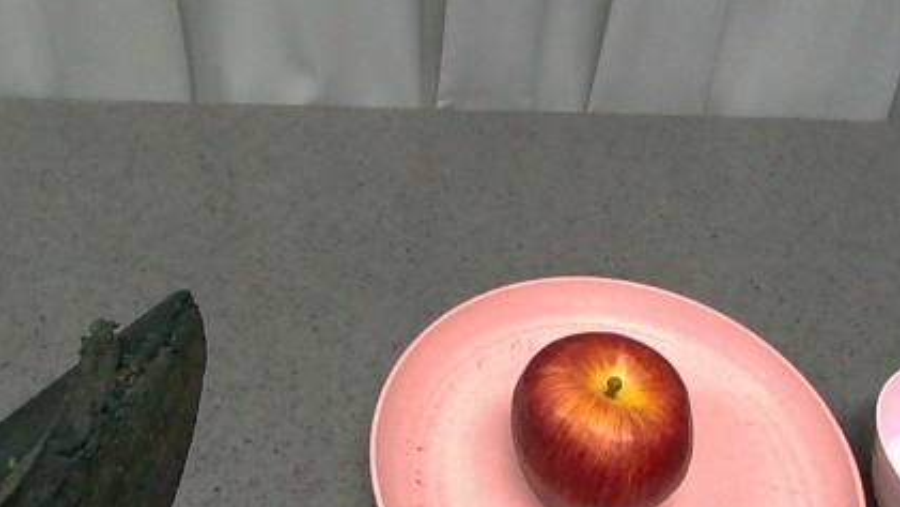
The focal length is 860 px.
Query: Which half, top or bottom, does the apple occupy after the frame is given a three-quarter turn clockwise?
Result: top
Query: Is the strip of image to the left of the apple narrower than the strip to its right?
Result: no
